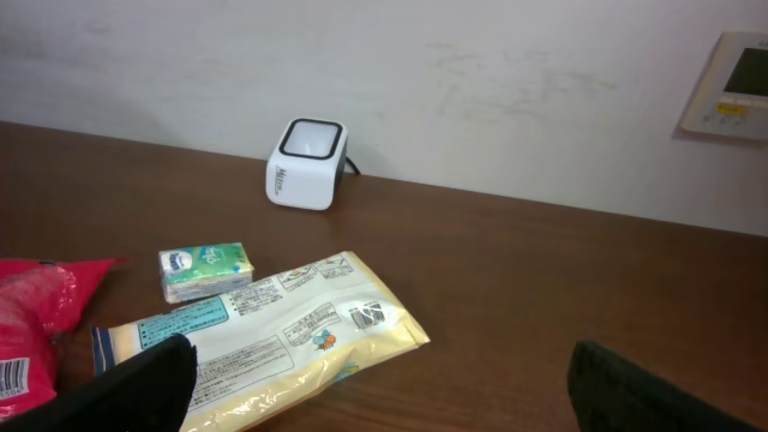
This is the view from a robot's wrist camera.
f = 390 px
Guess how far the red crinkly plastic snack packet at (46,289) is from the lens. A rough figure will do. 27 centimetres.
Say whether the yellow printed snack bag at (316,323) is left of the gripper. Yes.
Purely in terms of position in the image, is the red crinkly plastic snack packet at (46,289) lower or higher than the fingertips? Higher.
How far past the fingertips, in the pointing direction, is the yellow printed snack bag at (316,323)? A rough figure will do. 16 centimetres.
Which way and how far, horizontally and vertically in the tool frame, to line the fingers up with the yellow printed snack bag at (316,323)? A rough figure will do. 5 centimetres left, then 12 centimetres down.
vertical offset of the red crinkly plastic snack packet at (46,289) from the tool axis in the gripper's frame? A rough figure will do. 9 centimetres down.
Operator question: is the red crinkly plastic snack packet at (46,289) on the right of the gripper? No.
